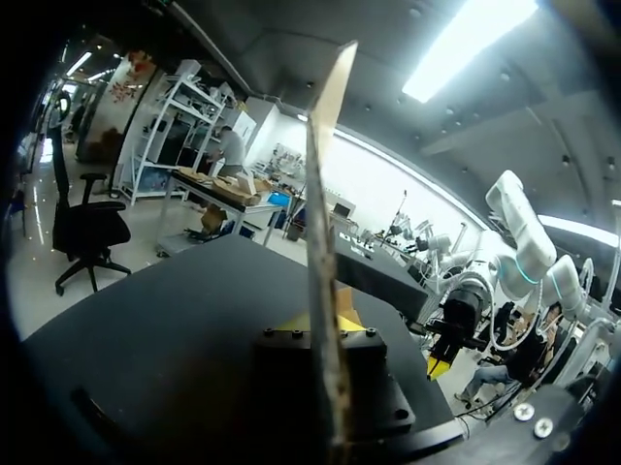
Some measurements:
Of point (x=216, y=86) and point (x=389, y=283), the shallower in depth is point (x=389, y=283).
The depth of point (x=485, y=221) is 4.3 m.
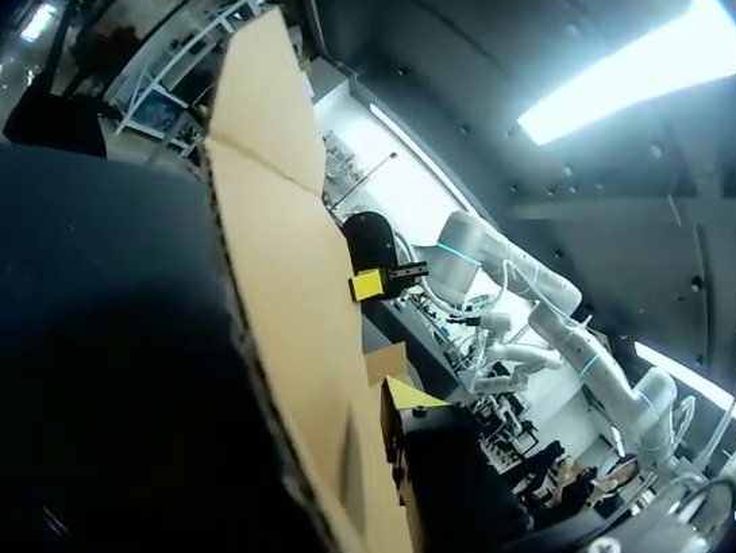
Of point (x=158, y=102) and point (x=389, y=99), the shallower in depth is point (x=158, y=102).
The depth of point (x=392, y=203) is 4.7 m.
